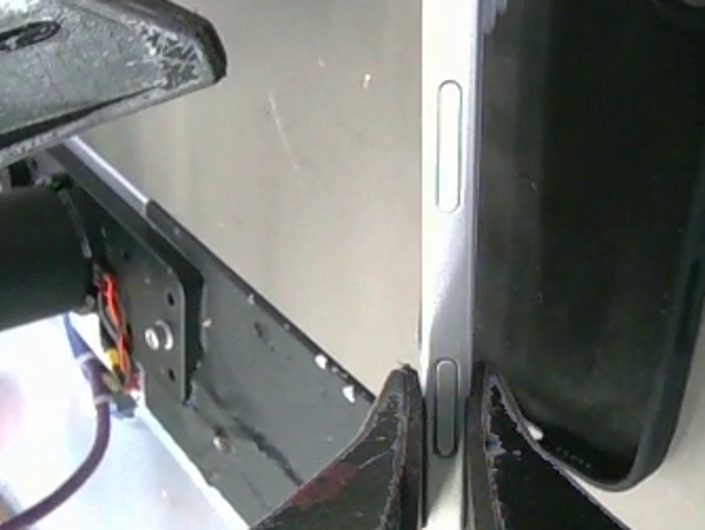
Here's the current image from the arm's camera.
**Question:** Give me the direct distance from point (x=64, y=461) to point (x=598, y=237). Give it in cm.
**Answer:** About 49.7cm

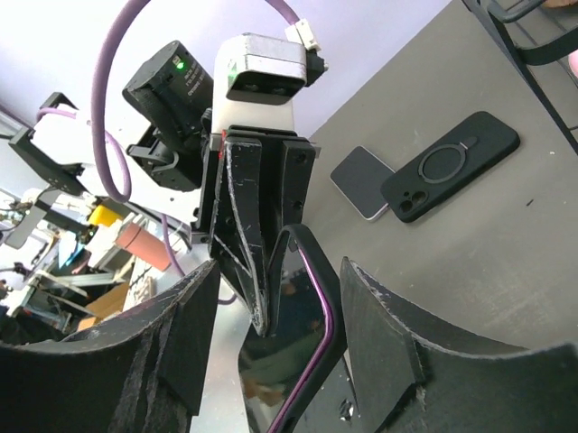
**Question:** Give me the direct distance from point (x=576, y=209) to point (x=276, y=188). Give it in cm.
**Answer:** About 25.5cm

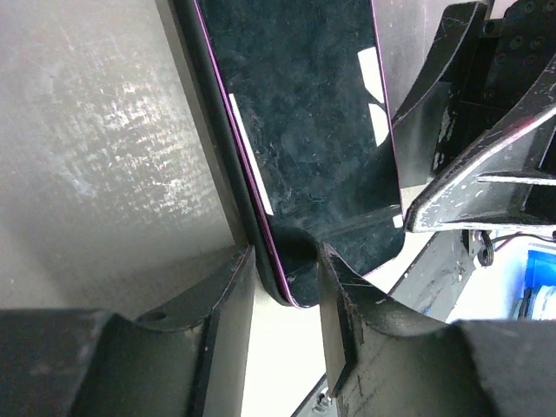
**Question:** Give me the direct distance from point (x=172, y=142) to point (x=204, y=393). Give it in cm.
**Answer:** About 8.4cm

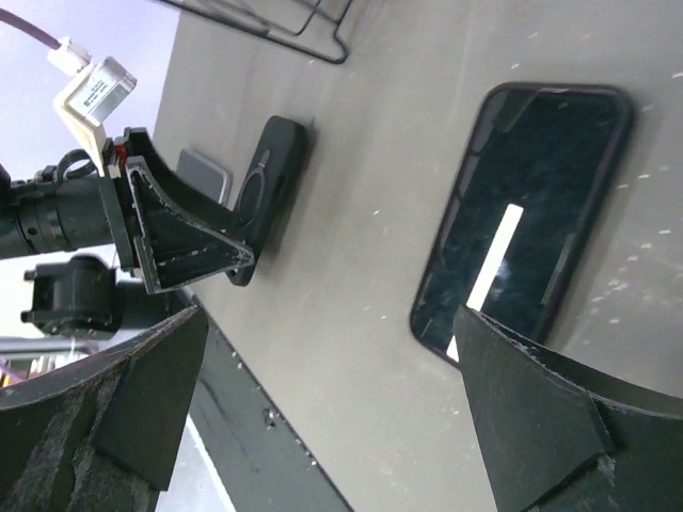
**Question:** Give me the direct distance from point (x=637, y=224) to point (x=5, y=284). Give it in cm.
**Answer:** About 54.1cm

